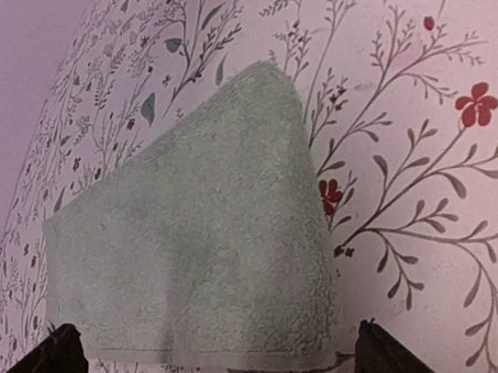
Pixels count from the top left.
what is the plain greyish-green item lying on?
a floral-patterned surface
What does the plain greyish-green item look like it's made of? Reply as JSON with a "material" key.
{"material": "fabric"}
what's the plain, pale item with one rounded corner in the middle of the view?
a folded cloth or towel
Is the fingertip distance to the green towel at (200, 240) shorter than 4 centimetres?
nope
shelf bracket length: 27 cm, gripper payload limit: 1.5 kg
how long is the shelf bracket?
27 cm
